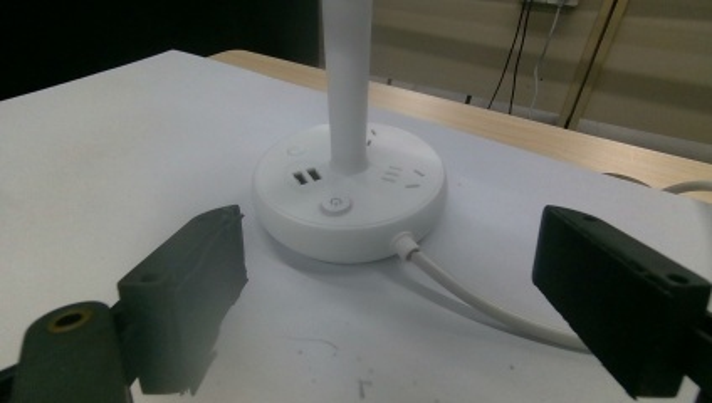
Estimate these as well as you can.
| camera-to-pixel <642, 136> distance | 1.207 m. |
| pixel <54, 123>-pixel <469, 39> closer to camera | Pixel <54, 123>. |
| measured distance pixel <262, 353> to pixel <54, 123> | 0.325 m. |
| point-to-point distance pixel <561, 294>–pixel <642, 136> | 1.459 m. |
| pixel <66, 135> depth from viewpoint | 0.317 m. |
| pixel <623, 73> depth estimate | 1.139 m. |
